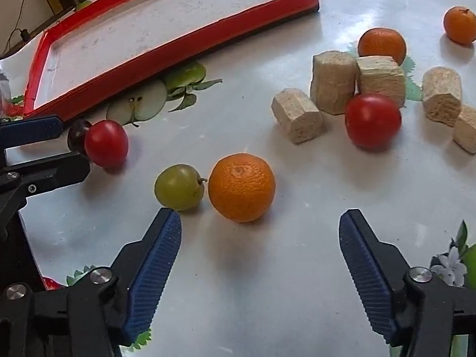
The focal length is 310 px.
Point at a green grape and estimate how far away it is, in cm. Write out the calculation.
Pixel: (178, 187)
Edge pixels: (156, 178), (203, 196)
Apparent size = √((203 − 156)² + (196 − 178)²) = 50 px
Real size ≈ 2.8 cm
Depth = focal length × real size ÷ apparent size = 310 × 2.8 ÷ 50 = 17.4 cm
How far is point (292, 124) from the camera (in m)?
0.179
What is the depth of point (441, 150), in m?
0.168
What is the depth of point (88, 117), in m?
0.249
